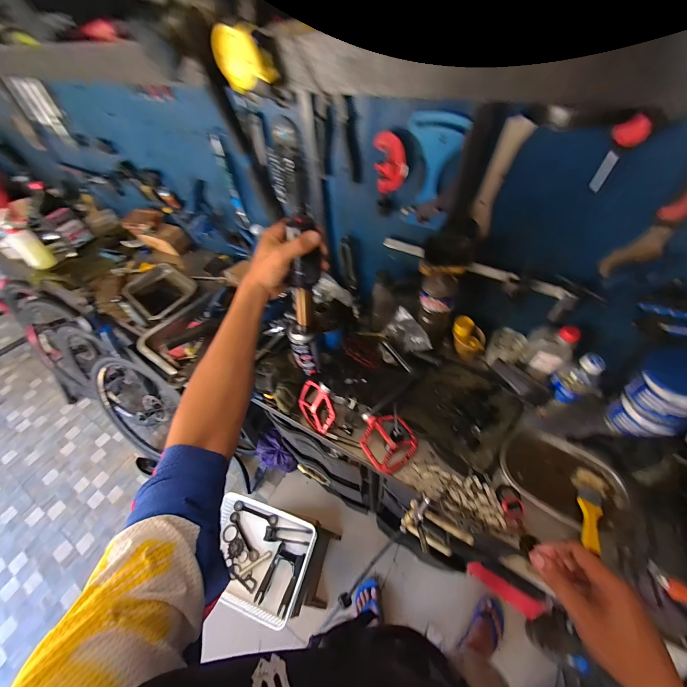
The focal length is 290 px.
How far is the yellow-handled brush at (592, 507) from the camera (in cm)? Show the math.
Opposite edges: (586, 469), (599, 555)
True size parallel to the image plane ≈ 15.8 cm
Size in the image = √((599 - 586)² + (555 - 469)²) = 87 px
Depth = focal length · true size / size in the image = 290 · 15.8 / 87 = 52.7 cm
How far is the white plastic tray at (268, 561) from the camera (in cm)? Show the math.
Opposite edges: (274, 507), (241, 613)
True size parallel to the image plane ≈ 33.3 cm
Size in the image = √((274 - 241)² + (613 - 507)²) = 111 px
Depth = focal length · true size / size in the image = 290 · 33.3 / 111 = 87.0 cm
